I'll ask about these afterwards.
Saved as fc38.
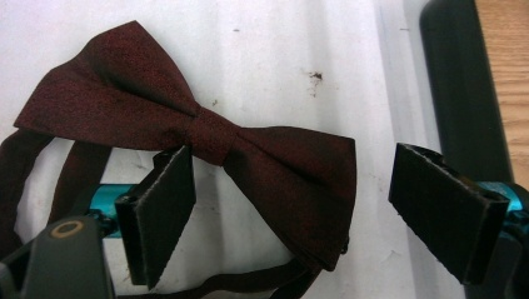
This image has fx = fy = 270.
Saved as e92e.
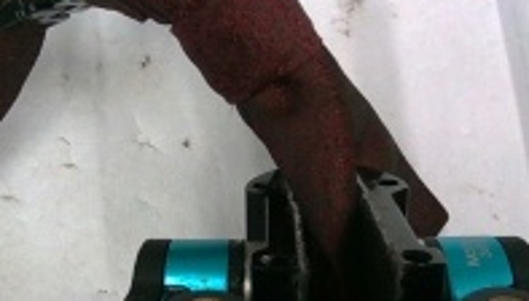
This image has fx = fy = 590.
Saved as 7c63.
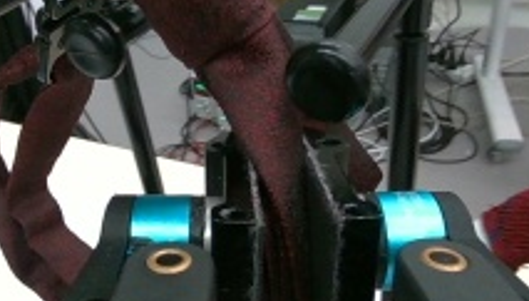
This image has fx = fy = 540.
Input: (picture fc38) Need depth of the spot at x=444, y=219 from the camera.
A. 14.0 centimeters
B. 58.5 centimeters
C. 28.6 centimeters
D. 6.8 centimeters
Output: D
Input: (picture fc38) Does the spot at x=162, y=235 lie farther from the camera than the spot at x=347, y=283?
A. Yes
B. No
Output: B
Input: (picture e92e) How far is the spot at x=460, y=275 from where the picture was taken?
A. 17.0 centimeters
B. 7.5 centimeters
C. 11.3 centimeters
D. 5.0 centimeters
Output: B
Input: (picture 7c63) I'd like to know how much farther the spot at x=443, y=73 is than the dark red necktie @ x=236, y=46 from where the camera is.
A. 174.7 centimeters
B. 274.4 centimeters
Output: A
